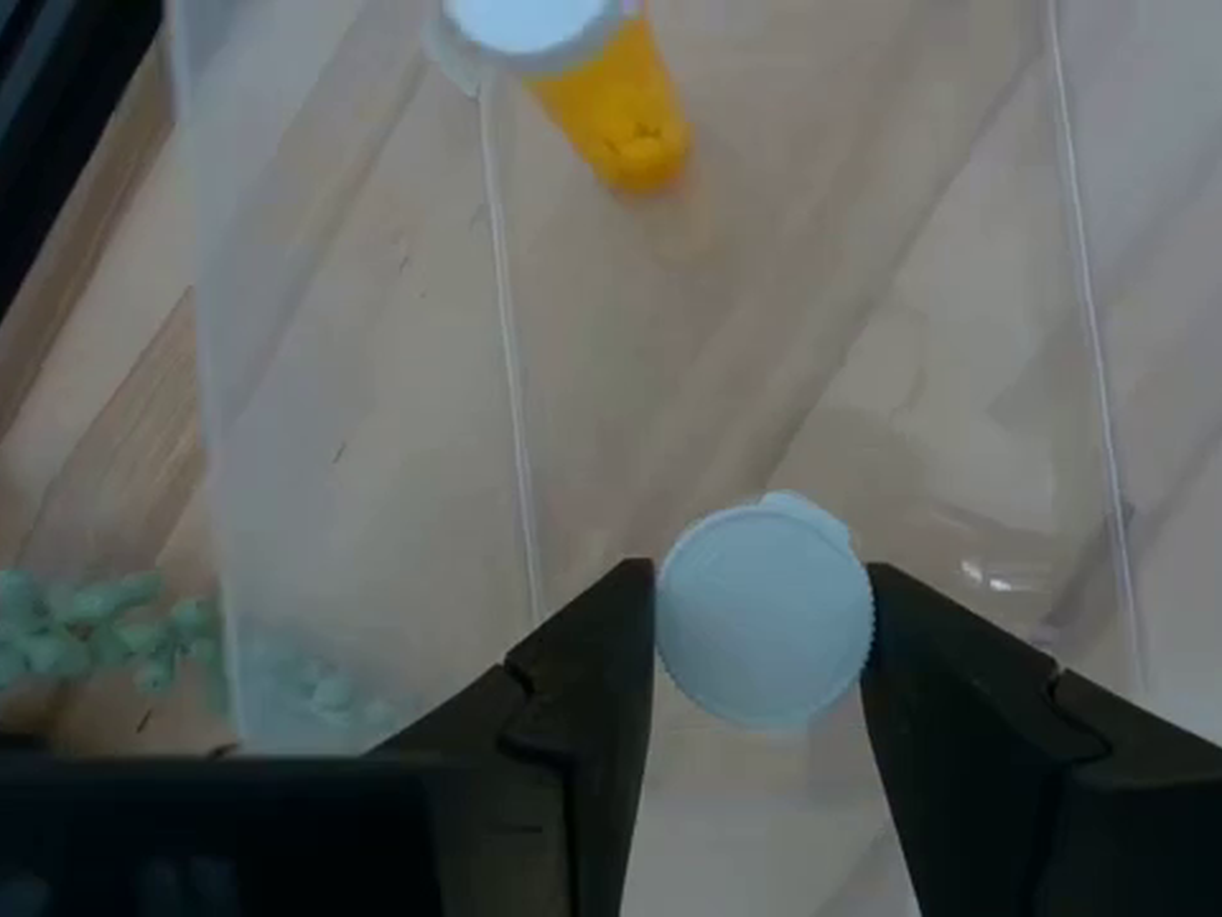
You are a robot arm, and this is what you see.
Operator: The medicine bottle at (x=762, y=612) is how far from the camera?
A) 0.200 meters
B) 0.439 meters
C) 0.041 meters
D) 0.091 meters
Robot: D)
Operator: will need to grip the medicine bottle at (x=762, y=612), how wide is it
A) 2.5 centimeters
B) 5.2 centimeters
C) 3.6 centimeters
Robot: A)
